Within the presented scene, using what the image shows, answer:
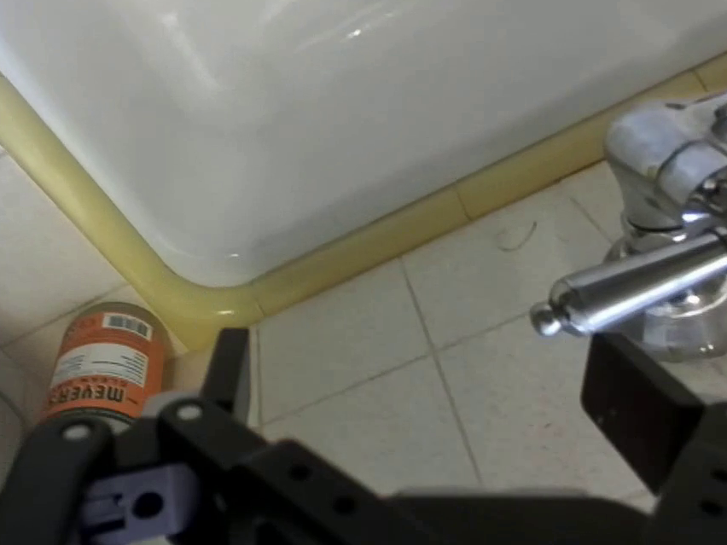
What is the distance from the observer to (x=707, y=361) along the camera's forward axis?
28.4cm

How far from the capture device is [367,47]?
1.329 ft

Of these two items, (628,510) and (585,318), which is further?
(585,318)

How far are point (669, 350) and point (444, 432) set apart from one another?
4.14 inches

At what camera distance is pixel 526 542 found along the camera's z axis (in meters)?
0.088

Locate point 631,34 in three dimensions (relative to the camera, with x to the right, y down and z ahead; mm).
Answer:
(163, -146, 407)

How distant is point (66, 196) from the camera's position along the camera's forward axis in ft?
1.171

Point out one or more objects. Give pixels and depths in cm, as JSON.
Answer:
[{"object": "soap bottle", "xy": [109, 362], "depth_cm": 35.2}]

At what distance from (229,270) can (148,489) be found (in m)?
0.328

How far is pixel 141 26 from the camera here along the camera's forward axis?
36.8cm

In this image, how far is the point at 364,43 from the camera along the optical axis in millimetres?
404

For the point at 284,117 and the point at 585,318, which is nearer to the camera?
the point at 585,318

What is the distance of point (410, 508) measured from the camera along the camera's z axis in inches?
3.46

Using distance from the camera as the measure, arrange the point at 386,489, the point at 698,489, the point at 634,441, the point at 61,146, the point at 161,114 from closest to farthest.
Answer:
1. the point at 698,489
2. the point at 634,441
3. the point at 386,489
4. the point at 61,146
5. the point at 161,114

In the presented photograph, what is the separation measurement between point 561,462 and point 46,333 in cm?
33.1

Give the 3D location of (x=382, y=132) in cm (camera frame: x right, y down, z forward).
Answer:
(1.2, -9.4, 42.5)

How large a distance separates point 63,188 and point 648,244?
0.307 meters

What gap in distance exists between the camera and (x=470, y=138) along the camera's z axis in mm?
417
